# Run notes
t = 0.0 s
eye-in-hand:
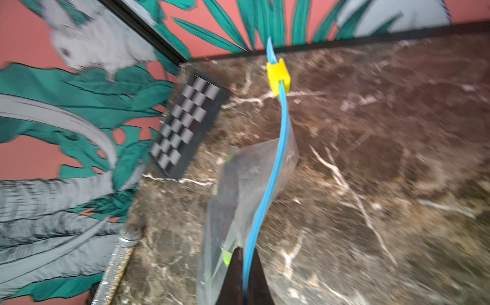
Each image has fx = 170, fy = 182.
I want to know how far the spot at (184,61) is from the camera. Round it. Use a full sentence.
The distance from the camera to the spot at (184,61) is 22 inches.
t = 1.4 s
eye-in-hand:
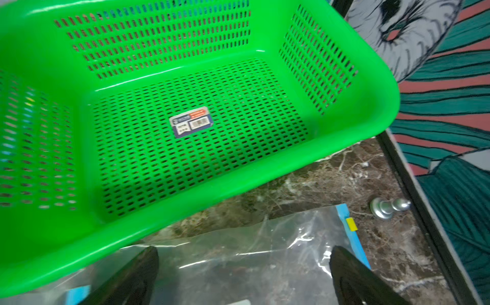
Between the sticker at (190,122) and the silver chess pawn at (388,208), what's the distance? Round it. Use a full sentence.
In the real scene, the sticker at (190,122) and the silver chess pawn at (388,208) are separated by 11 inches, point to point.
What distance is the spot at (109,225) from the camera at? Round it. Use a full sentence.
The z-distance from the camera to the spot at (109,225) is 4 inches.
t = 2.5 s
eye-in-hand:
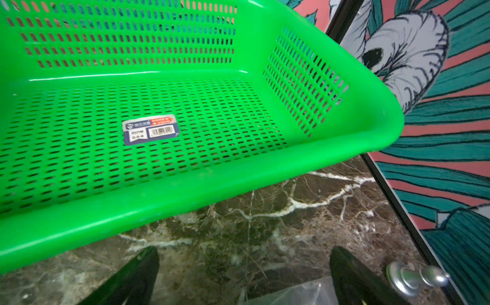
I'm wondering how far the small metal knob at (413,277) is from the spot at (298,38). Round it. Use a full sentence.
From the spot at (298,38) to the small metal knob at (413,277) it is 11 inches.
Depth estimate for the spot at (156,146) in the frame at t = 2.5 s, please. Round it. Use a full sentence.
From the lens, the spot at (156,146) in the frame at t = 2.5 s is about 7 inches away.
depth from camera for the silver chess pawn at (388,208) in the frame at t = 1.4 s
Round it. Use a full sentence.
The silver chess pawn at (388,208) in the frame at t = 1.4 s is at a depth of 9 inches.
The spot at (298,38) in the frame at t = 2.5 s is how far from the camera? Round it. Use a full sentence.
The spot at (298,38) in the frame at t = 2.5 s lies at roughly 9 inches from the camera.
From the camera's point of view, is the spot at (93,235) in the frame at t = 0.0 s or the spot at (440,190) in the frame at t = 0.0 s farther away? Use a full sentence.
Checking the spot at (440,190) in the frame at t = 0.0 s against the spot at (93,235) in the frame at t = 0.0 s, the farther from the camera turns out to be the spot at (93,235) in the frame at t = 0.0 s.
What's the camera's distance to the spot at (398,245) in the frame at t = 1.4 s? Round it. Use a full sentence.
From where the picture was taken, the spot at (398,245) in the frame at t = 1.4 s is about 8 inches away.
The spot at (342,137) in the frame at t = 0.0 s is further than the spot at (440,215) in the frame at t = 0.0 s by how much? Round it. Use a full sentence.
The difference in camera distance, the spot at (342,137) in the frame at t = 0.0 s minus the spot at (440,215) in the frame at t = 0.0 s, is 3 inches.
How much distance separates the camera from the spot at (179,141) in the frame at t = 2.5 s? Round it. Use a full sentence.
Seen from the camera, the spot at (179,141) in the frame at t = 2.5 s lies at a depth of 8 inches.
